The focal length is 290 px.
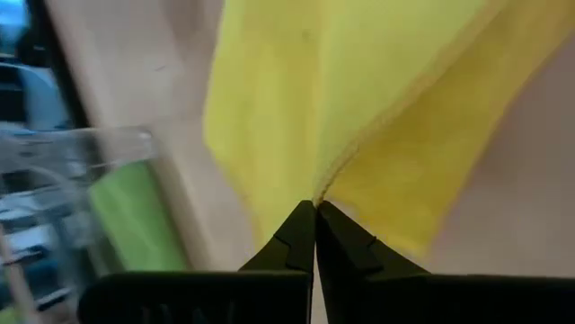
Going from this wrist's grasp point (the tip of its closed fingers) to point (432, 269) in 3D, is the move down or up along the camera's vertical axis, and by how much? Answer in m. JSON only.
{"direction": "down", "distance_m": 0.036}

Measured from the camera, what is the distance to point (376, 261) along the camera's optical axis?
0.06 meters

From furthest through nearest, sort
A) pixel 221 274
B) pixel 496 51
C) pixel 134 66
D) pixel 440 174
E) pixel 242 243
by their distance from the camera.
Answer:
1. pixel 134 66
2. pixel 242 243
3. pixel 440 174
4. pixel 496 51
5. pixel 221 274

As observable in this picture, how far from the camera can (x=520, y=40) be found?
0.331 feet

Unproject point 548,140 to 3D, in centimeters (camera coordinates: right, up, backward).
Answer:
(9.9, 0.9, -11.1)

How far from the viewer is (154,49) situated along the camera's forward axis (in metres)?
0.26

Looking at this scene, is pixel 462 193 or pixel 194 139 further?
pixel 194 139

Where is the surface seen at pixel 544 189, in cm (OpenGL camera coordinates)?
(10.2, -1.0, -11.5)

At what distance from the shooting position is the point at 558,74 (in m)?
0.10

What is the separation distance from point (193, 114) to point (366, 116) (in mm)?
173

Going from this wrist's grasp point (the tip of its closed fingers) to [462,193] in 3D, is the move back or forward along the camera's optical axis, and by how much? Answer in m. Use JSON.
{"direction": "forward", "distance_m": 0.023}

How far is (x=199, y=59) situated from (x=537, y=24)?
0.20m

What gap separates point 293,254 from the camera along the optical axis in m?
0.07

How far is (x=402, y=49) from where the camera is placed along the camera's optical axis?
0.11 metres

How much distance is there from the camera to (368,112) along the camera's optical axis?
11.7cm

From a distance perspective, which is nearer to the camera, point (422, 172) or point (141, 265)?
point (422, 172)

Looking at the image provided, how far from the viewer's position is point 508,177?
12.1 centimetres

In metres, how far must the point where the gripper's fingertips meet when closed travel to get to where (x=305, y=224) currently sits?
0.03

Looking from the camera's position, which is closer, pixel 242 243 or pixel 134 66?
pixel 242 243

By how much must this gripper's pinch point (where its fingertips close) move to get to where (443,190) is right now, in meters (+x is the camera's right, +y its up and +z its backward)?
(0.057, 0.008, -0.018)

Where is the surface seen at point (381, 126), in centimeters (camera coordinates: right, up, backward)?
(3.7, 1.5, -11.8)

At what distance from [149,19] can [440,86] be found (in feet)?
0.82

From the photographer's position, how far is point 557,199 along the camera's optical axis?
113 mm

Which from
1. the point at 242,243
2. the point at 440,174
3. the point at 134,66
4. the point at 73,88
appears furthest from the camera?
the point at 73,88

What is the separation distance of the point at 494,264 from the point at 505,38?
97mm

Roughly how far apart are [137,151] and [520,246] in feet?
1.11

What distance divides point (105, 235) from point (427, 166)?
35.7 cm
